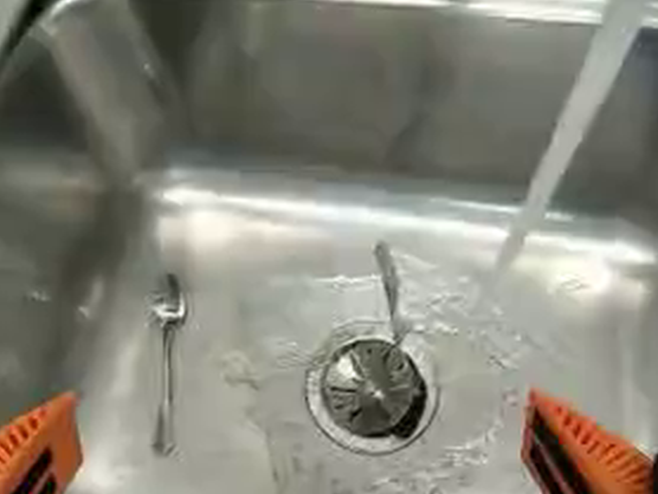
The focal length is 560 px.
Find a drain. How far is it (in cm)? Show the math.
Position in the image: (372, 395)
Opposite edges: (310, 368), (429, 420)
Size in pixels = sqrt((429 - 310)**2 + (420 - 368)**2) = 130 px
Actual size ~ 11.0 cm
Depth = focal length * actual size / size in pixels = 560 * 11.0 / 130 = 47.4 cm
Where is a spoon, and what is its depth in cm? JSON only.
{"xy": [166, 308], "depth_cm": 50.4}
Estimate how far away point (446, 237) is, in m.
0.517
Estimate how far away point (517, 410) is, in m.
0.472
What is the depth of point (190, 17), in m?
0.403
